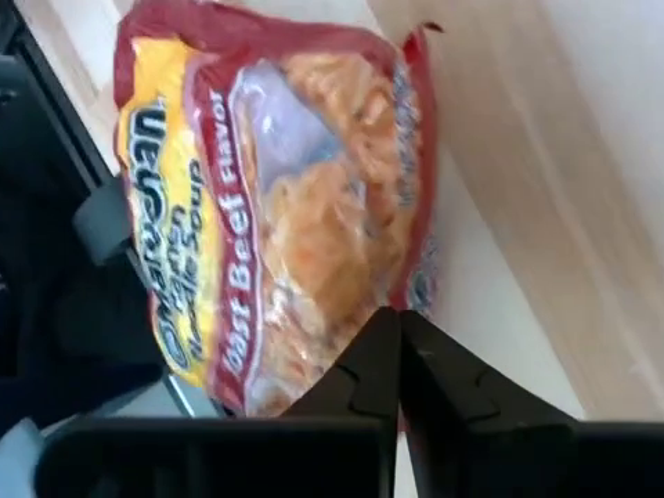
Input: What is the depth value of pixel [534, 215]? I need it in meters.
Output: 0.118 meters
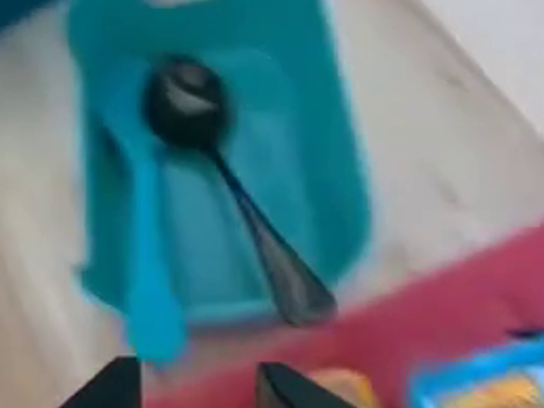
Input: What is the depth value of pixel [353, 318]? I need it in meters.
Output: 0.245 meters
